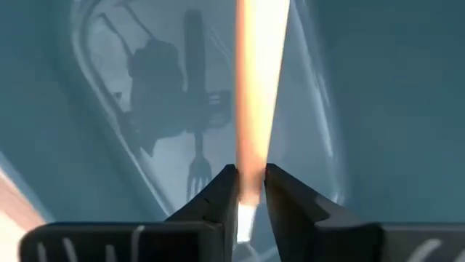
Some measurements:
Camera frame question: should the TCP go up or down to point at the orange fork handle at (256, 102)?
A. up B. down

A

